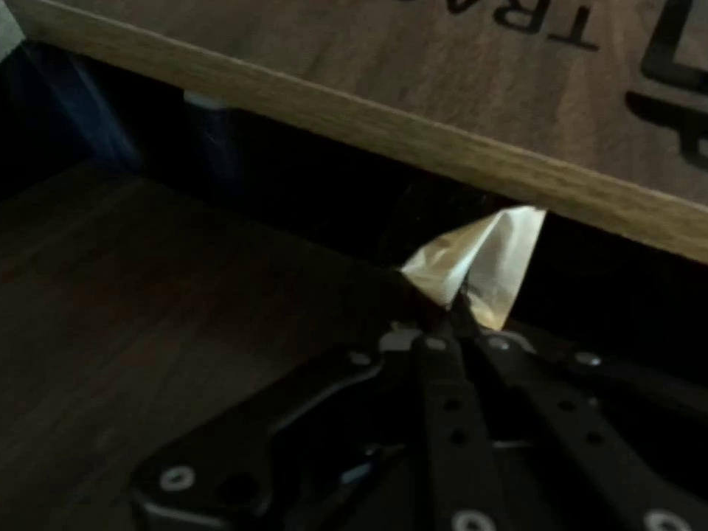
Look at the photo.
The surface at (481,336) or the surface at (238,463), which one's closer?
the surface at (238,463)

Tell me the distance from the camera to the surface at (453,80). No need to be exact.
~146 mm

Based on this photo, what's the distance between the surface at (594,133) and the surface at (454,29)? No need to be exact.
~49 mm

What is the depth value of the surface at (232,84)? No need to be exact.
~157 mm

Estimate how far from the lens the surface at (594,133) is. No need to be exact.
~138 mm

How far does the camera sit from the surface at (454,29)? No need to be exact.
~154 mm

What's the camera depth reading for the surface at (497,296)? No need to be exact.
~155 mm

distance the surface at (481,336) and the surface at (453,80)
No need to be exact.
~68 mm

